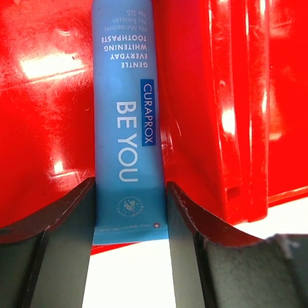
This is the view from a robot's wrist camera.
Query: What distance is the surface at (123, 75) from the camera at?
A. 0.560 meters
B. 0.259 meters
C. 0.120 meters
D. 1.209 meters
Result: C.
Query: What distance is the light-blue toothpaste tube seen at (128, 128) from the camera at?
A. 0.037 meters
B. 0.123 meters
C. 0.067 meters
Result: B.
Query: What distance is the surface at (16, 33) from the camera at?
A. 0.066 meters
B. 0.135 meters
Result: B.
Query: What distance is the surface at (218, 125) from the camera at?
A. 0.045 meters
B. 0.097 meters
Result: B.
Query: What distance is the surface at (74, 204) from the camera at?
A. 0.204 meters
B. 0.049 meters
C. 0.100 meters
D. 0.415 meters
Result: C.
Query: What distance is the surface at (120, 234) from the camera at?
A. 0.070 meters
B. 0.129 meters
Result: B.
